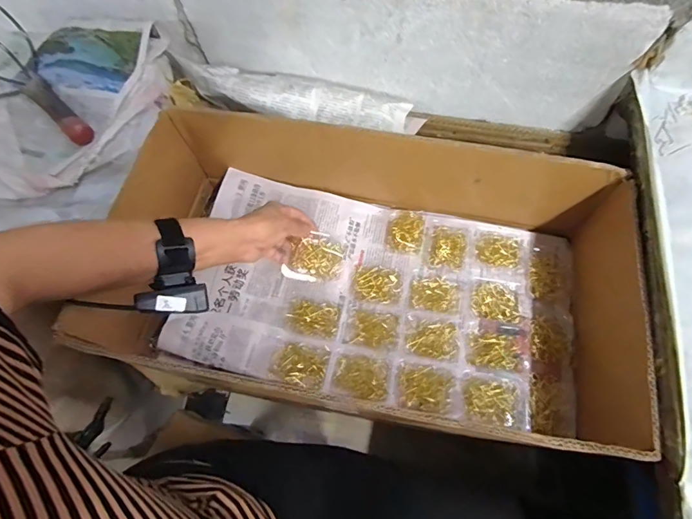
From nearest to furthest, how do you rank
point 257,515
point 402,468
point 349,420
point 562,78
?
point 257,515, point 562,78, point 402,468, point 349,420

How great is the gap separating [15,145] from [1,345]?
0.38 m

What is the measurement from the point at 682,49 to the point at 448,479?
0.60 m

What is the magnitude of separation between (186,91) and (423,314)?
462 millimetres

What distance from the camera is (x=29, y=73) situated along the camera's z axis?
0.60 m

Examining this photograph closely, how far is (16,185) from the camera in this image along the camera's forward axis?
0.47m

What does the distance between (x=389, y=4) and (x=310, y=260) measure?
1.103 ft

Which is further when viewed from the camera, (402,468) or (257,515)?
(402,468)

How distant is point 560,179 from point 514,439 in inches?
12.98

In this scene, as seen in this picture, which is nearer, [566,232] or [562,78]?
[562,78]

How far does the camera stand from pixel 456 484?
1.735 ft

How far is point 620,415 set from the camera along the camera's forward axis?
1.471 feet

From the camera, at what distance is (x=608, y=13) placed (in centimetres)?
43.3

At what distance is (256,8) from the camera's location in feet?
1.76

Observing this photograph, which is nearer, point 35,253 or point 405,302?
point 35,253

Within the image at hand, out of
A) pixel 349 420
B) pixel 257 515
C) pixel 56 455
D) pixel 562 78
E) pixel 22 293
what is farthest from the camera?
pixel 349 420

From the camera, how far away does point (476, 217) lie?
2.022 feet

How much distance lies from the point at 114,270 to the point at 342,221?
0.33m

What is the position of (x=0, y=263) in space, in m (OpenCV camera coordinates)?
(-0.267, 0.003, 0.317)

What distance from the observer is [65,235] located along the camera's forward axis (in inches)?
13.49

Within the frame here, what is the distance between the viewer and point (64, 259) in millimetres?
343

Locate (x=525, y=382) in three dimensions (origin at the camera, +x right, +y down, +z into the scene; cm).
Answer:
(23.4, 16.0, 50.4)

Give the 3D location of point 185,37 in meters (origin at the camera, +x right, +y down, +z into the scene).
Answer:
(-0.238, -0.332, 0.601)
